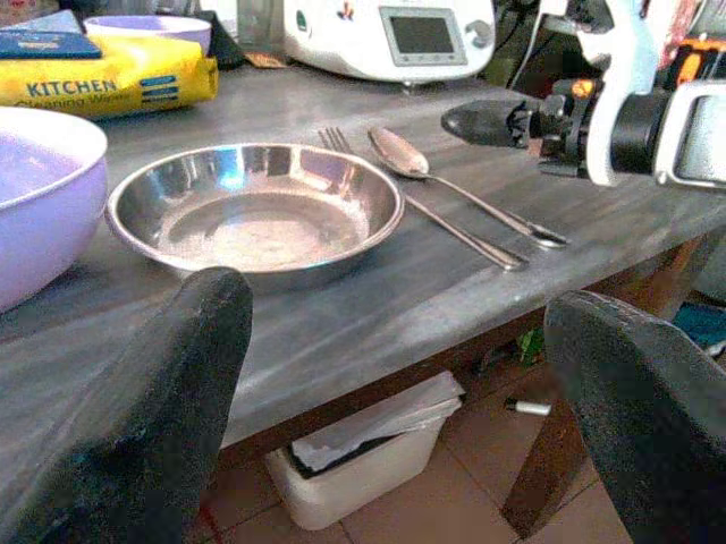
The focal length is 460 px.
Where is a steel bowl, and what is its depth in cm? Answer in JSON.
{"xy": [286, 214], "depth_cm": 29.6}
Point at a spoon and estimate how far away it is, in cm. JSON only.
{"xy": [402, 158], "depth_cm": 37.1}
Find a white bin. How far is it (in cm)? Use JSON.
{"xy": [321, 499], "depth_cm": 70.8}
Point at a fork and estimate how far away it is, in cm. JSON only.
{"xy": [334, 141], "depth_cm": 43.2}
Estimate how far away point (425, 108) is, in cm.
55.6
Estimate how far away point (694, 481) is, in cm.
5.9
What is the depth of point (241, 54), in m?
0.66
